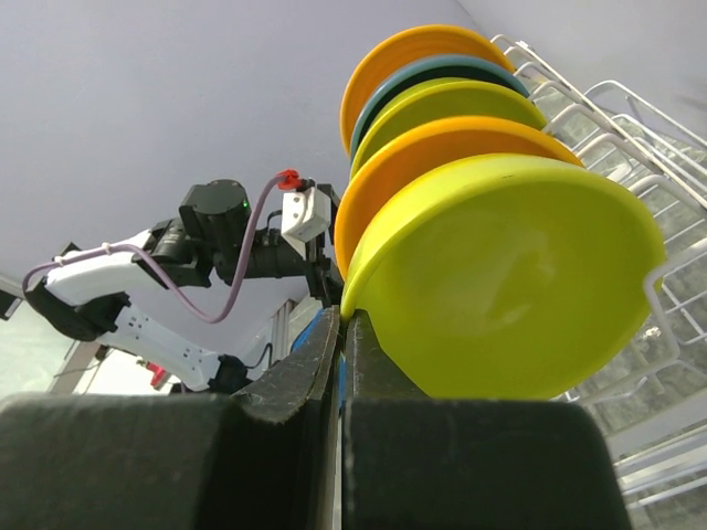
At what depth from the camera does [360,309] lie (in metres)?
0.137

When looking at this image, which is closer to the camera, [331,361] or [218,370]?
[331,361]

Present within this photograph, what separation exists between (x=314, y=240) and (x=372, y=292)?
11.14 inches

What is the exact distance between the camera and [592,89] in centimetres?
55.4

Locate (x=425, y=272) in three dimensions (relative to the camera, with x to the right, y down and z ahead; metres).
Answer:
(0.027, 0.004, 0.188)

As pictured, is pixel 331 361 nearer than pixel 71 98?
Yes

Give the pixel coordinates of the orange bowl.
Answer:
(370, 204)

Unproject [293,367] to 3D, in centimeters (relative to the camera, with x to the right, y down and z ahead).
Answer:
(-1.4, 2.2, 9.1)

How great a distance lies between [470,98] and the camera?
20.5 centimetres

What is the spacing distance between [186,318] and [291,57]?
2.230ft

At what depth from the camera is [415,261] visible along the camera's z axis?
18.4cm

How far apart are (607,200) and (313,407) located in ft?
0.384

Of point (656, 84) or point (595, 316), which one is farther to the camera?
point (656, 84)

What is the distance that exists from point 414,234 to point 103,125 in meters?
0.864

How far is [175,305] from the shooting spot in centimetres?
107.1

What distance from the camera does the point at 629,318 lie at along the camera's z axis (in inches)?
6.22

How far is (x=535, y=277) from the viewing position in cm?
18.1

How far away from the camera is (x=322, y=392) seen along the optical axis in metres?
0.079

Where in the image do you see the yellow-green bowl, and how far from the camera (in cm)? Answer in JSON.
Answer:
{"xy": [508, 287], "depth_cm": 18.6}
